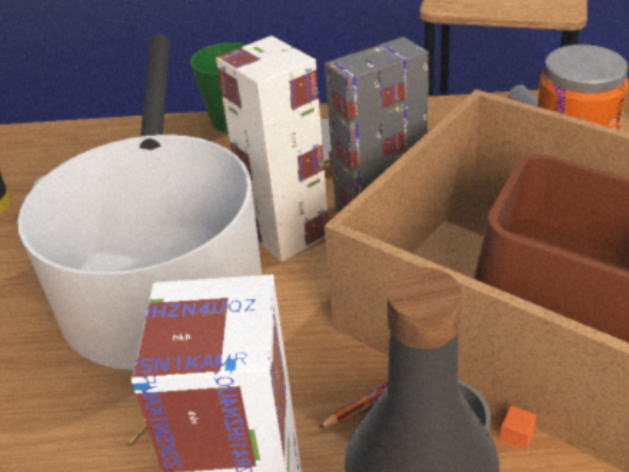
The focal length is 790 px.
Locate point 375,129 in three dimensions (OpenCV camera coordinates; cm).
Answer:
(6.0, -10.4, 76.2)

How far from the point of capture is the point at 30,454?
0.641 m

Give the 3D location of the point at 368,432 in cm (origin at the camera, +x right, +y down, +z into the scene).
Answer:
(2.5, 9.2, 37.1)

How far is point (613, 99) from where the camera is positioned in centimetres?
76.8

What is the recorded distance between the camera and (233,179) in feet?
2.488

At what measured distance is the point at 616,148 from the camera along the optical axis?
71.8cm

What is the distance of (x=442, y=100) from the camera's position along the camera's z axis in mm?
1010

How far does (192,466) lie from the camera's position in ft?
1.512

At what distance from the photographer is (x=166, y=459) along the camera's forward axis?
45.6 cm

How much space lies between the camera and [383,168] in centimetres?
79.7

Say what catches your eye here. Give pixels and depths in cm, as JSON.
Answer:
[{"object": "bin", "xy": [595, 232], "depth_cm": 68.6}, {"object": "box", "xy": [278, 140], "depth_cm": 70.7}]
